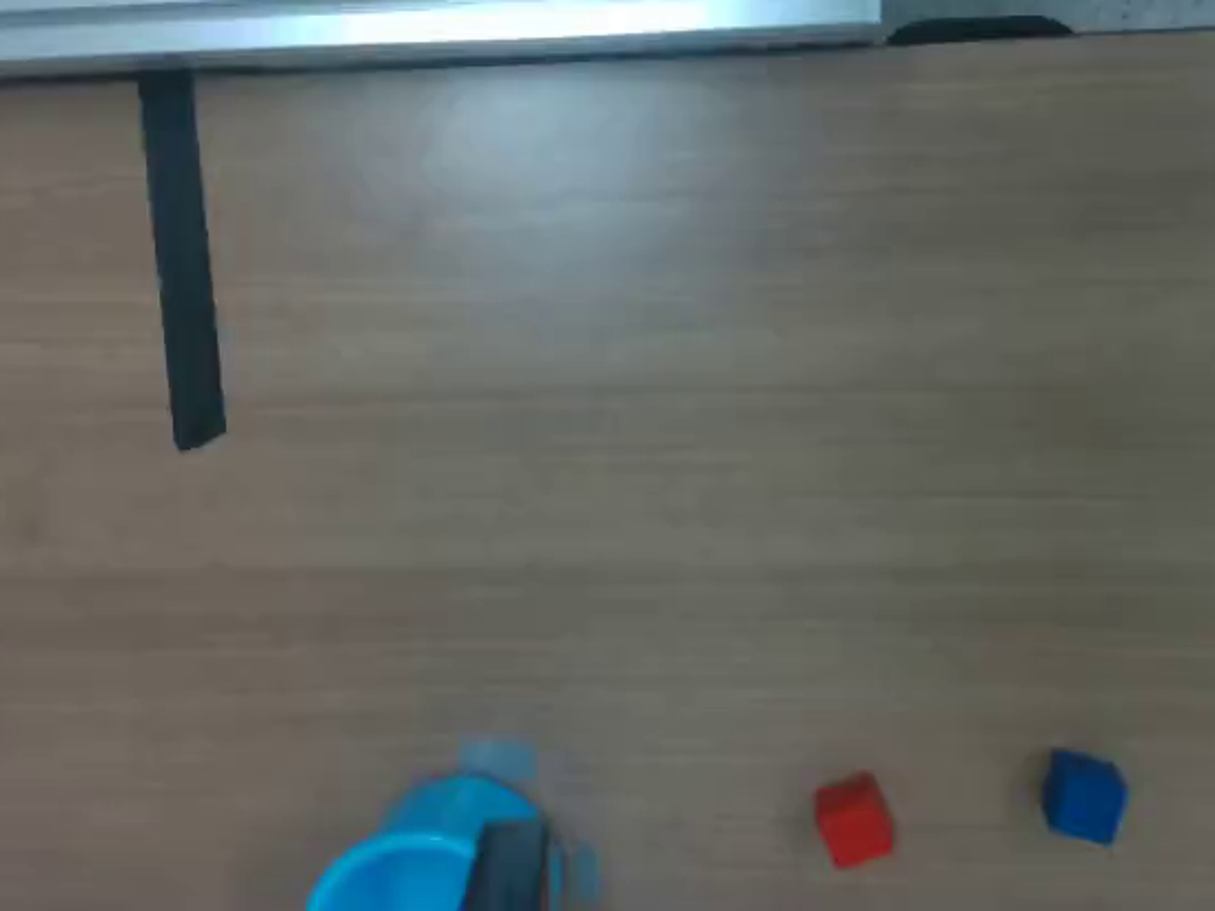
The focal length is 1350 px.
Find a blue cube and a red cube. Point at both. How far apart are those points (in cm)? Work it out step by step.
Blue cube: pixel (1085, 792), depth ~ 54.8 cm
Red cube: pixel (852, 819), depth ~ 55.9 cm
Gap in the image plane ~ 9.3 cm
Depth gap = 55.9 - 54.8 = 1.1 cm
Total distance = sqrt(gap in the image plane**2 + depth gap**2) = sqrt(9.3**2 + 1.1**2) = 9.4 cm
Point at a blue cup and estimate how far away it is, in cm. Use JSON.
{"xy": [404, 872], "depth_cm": 60.0}
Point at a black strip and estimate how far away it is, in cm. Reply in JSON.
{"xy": [180, 269], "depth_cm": 57.7}
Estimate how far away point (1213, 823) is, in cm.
57.2
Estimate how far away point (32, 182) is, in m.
0.58
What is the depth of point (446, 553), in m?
0.58
